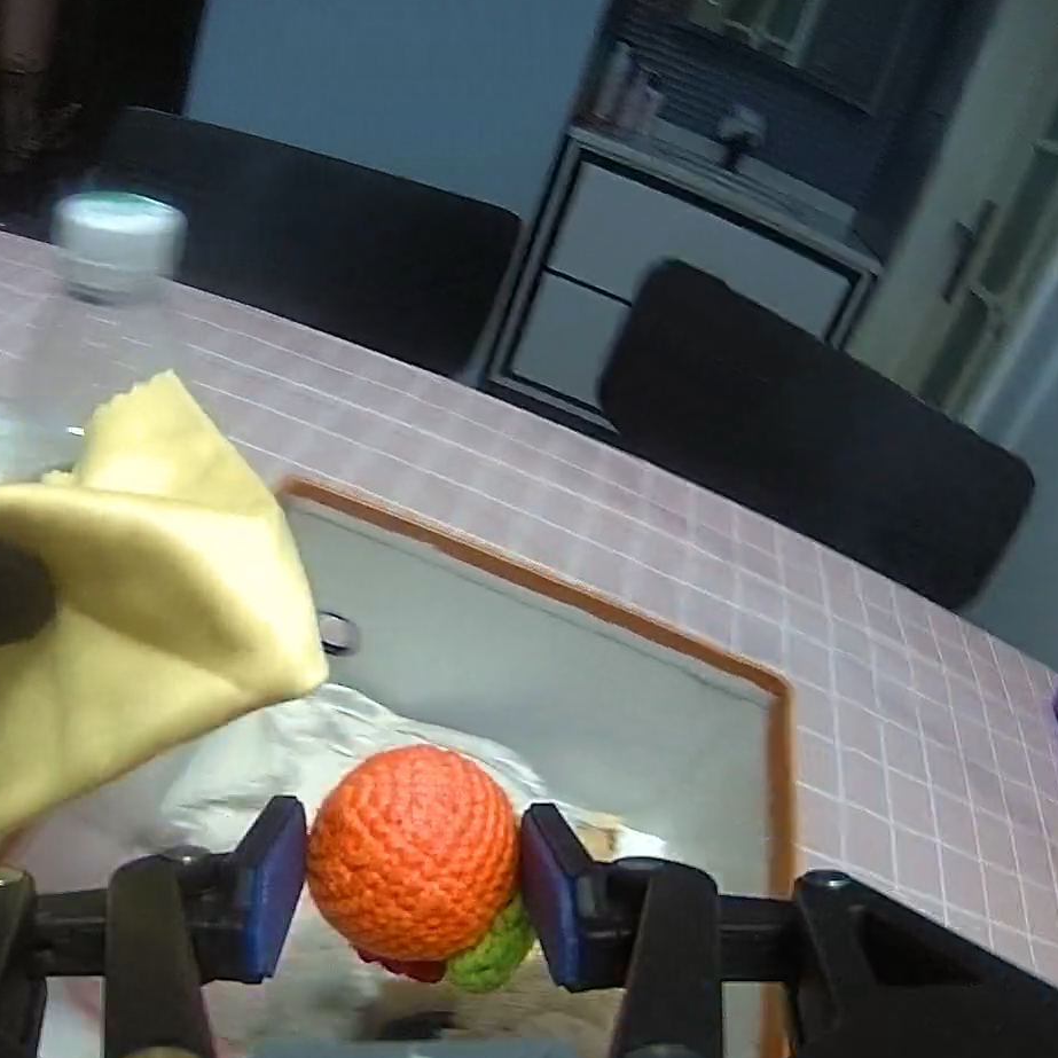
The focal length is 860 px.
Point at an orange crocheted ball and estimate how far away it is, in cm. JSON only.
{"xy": [414, 849], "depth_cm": 14.9}
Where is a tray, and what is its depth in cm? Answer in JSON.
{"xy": [660, 695], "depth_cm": 32.8}
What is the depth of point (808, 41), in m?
1.730
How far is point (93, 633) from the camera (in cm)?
12.2
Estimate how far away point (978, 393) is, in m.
1.013
